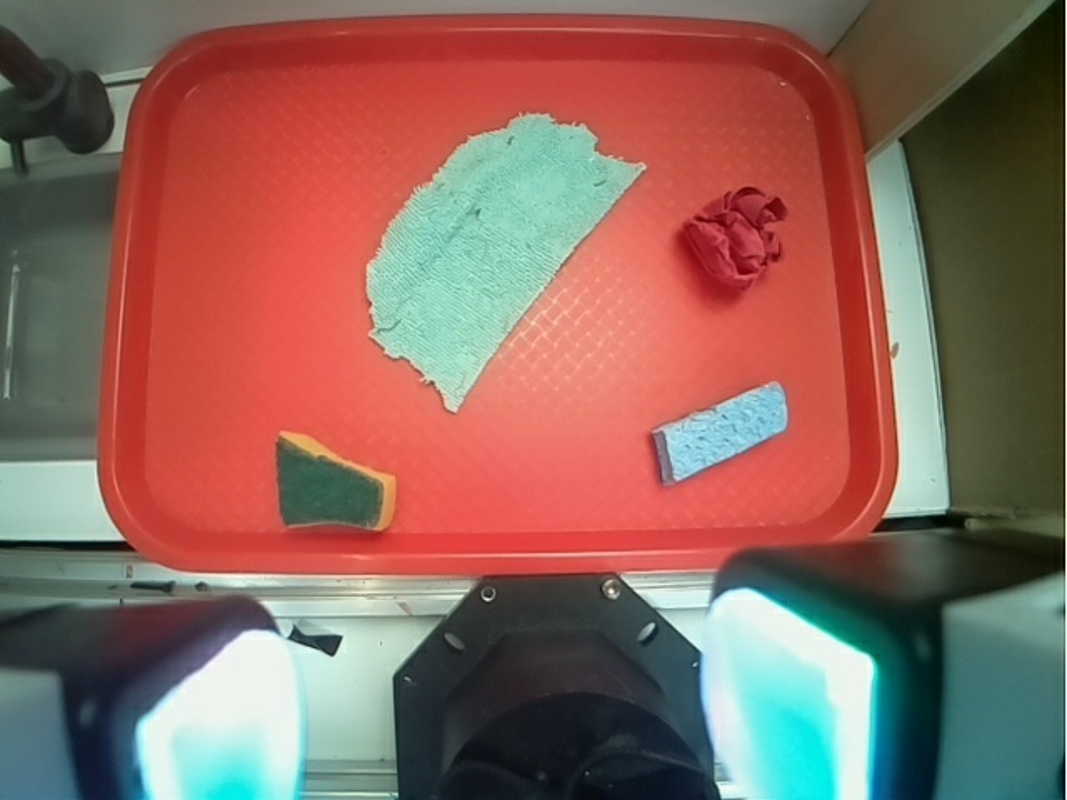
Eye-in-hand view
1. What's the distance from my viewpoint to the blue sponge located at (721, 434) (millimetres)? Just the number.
287
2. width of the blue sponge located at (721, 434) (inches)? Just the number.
1.1
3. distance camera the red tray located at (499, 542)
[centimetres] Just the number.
28.0
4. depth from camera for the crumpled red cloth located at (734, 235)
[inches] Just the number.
10.9
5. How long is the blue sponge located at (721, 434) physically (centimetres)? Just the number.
7.7
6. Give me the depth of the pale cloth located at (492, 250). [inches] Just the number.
11.8
